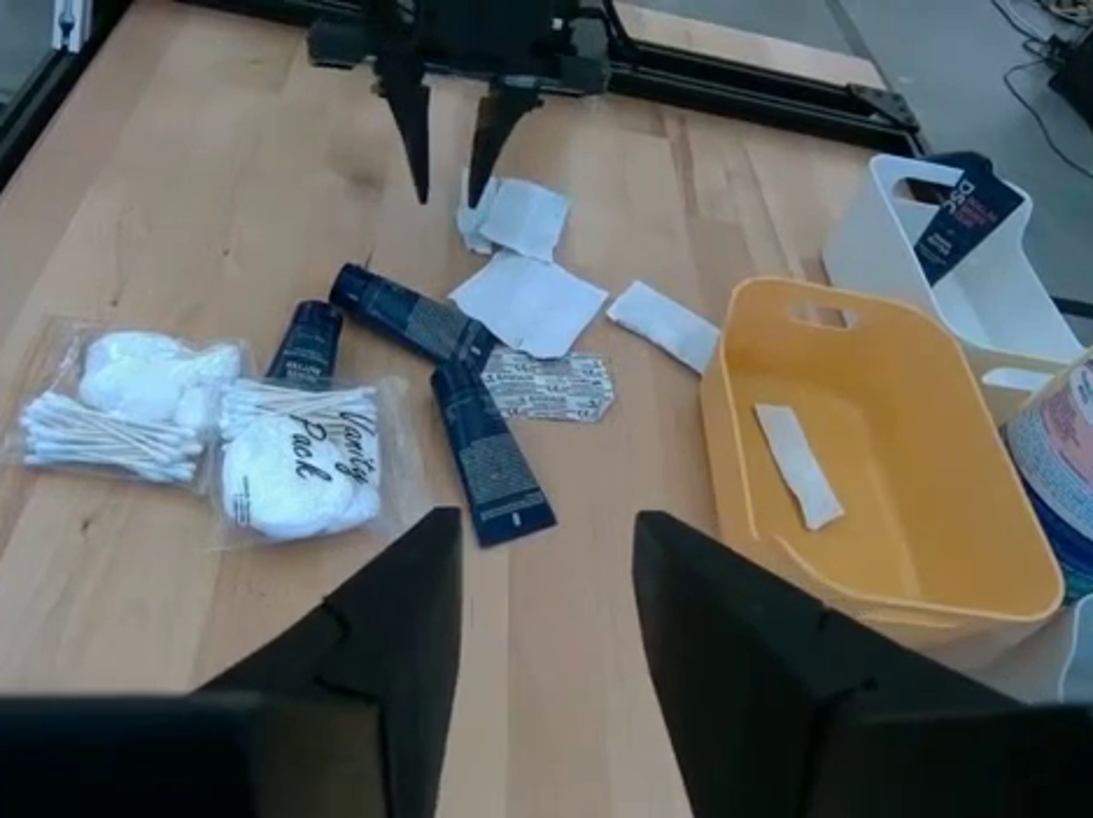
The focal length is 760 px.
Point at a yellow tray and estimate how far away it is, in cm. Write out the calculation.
Pixel: (933, 562)
Endpoints: (770, 280), (931, 645)
Apparent size = sqrt((931 - 770)^2 + (645 - 280)^2) = 399 px
Physical size ≈ 21.2 cm
Distance = focal length * physical size / apparent size = 760 * 21.2 / 399 = 40.4 cm
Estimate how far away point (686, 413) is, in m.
0.477
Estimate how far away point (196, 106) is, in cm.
56.2
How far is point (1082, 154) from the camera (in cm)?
279.1
